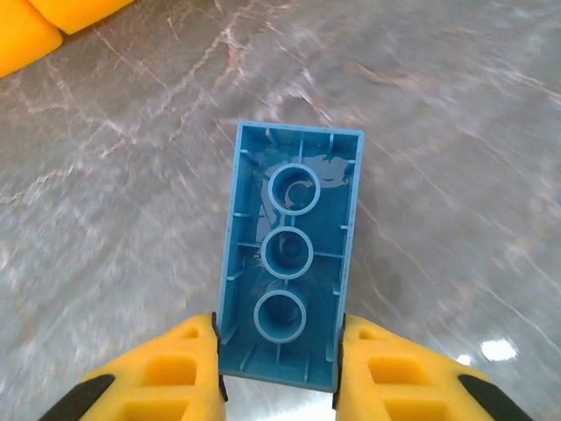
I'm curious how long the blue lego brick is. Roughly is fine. Tip to tip, the blue lego brick measures about 7 cm.
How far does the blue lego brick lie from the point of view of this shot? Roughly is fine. Looking through the camera, the blue lego brick is about 10 cm away.
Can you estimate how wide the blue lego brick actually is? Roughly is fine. A grasp on the blue lego brick requires a jaw opening of about 3 cm.
